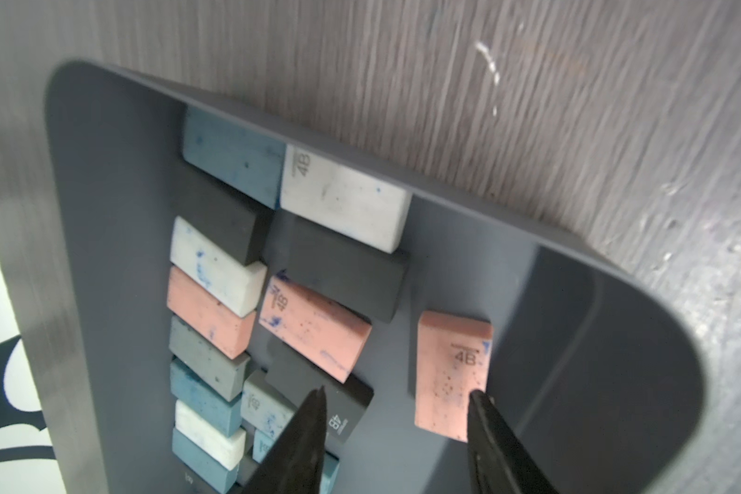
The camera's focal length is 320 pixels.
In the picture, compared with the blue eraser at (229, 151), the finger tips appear lower.
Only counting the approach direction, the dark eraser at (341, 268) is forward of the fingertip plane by 3 cm.
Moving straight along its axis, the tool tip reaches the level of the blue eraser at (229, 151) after 5 cm.
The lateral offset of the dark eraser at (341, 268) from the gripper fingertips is 2 cm to the left.
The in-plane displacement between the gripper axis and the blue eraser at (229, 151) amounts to 7 cm to the left and 6 cm up.
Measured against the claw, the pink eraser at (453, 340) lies right.
